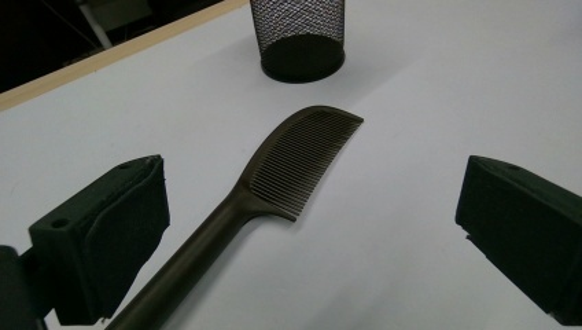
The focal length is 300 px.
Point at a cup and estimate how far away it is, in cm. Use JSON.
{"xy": [298, 24], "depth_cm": 23.4}
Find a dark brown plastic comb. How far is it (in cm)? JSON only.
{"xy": [294, 156], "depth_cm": 20.7}
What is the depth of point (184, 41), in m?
0.354
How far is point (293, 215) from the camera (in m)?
0.177
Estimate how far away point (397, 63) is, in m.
0.277
